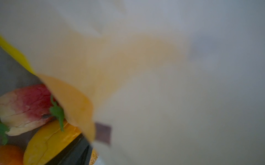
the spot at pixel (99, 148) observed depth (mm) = 141
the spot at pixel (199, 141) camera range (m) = 0.18
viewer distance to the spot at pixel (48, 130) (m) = 0.10
